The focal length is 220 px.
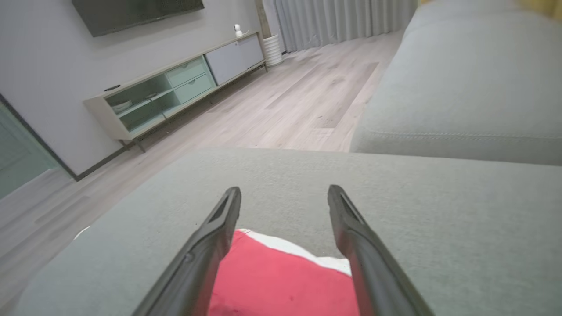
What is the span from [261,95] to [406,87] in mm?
1795

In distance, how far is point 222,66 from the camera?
2.311 m

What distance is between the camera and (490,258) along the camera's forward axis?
0.175 metres

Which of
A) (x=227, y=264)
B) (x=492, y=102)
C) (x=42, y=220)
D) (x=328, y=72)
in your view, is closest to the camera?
(x=227, y=264)

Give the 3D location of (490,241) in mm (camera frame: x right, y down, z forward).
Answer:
(188, 59, 186)

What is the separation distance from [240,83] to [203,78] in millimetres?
817

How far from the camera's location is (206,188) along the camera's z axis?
1.295 ft

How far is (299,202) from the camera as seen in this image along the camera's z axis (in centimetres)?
29.4

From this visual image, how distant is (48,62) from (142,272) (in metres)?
2.131

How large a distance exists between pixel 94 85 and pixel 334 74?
2064mm

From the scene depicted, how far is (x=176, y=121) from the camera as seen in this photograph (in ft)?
7.442

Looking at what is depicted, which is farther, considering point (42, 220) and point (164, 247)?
point (42, 220)

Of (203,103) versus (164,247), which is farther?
(203,103)

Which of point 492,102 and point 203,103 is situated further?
point 203,103

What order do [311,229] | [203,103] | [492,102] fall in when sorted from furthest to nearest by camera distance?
[203,103] > [492,102] > [311,229]

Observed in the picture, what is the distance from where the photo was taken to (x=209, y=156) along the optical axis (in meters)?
0.525

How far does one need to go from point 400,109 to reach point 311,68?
221.9 cm

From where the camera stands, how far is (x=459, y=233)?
0.201 metres

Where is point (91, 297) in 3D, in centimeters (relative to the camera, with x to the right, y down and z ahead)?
(-25.9, 16.6, 28.1)

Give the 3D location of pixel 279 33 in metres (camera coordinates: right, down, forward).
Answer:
(-0.023, -2.405, 3.606)

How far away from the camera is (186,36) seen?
2.267 metres

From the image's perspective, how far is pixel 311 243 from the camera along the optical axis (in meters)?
0.236

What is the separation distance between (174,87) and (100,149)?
2.726 feet
